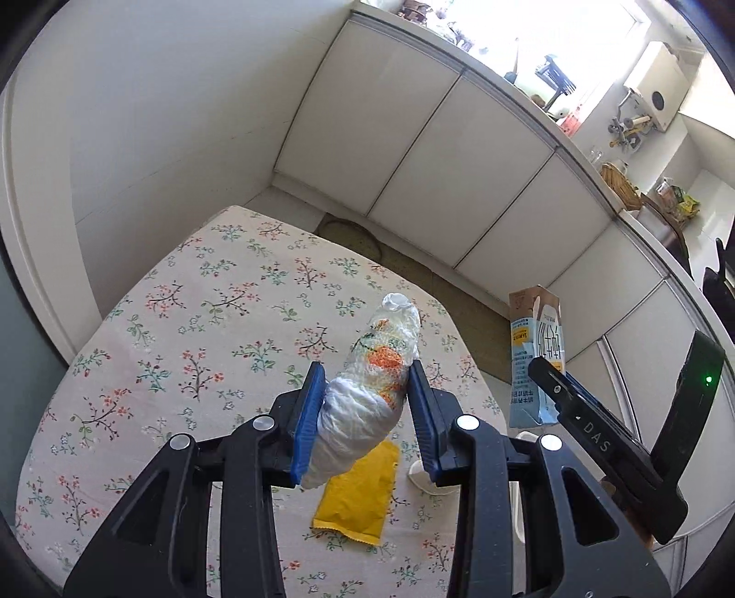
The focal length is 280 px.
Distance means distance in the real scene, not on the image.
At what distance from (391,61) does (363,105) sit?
0.177 metres

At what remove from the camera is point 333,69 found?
665 mm

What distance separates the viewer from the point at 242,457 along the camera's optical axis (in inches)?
2.32

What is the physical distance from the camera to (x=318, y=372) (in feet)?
0.362

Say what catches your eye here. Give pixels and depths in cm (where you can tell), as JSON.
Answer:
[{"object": "floral table", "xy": [184, 322], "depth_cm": 27.9}, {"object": "crumpled clear plastic wrapper", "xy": [371, 382]}, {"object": "white wall", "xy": [161, 115], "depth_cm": 27.5}]

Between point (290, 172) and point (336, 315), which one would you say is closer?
point (336, 315)

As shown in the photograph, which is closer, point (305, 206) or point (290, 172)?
point (290, 172)

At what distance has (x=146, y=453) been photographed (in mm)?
174

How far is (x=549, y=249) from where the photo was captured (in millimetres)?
939

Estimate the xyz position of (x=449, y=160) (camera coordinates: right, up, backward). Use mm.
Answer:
(265, 455, -815)

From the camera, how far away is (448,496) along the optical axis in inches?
11.63

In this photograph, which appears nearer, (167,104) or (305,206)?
(167,104)

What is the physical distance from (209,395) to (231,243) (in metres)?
0.233

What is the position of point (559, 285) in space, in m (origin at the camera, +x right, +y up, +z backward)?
(0.796, 0.063, -0.982)

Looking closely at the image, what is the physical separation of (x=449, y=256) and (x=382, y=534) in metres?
0.978

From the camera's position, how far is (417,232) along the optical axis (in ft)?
3.340

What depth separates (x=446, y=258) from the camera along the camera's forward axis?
3.505 feet

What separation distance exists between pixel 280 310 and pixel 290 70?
0.652m
